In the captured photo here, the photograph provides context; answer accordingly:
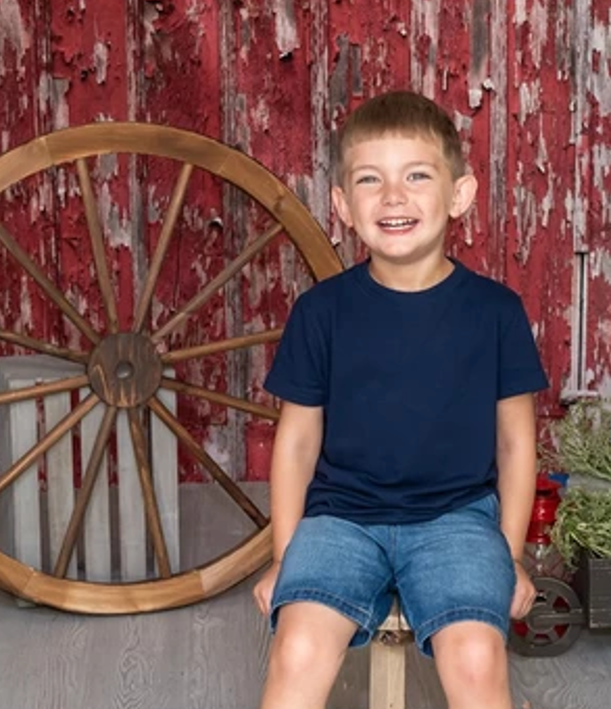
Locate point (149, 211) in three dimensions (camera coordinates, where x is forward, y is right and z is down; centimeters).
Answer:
(358, -34, -31)

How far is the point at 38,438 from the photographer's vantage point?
302 cm

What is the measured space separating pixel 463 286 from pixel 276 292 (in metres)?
1.53

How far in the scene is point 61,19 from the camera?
3.50m

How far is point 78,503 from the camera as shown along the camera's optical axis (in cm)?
295

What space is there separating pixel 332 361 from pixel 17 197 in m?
1.61

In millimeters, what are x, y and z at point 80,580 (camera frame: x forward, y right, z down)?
(3018, -418, 419)

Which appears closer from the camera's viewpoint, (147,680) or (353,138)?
(353,138)

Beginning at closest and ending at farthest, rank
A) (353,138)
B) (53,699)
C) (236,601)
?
(353,138) < (53,699) < (236,601)

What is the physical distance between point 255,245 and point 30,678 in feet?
2.92

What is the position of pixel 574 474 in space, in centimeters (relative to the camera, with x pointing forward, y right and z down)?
(285, 47, 21)

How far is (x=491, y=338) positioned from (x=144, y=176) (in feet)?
5.30

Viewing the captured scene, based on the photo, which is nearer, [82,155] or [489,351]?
[489,351]

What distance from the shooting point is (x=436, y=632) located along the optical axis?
1918 mm

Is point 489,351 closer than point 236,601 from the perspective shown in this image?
Yes

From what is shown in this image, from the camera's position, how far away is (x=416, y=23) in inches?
138

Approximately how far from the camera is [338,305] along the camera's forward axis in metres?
2.12

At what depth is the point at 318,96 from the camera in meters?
3.55

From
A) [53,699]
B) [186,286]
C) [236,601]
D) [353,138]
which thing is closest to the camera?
[353,138]

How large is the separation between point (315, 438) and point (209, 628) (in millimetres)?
822

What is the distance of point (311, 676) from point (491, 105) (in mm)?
1935

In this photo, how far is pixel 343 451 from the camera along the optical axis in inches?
82.3

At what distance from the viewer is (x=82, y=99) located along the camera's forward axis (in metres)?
3.53
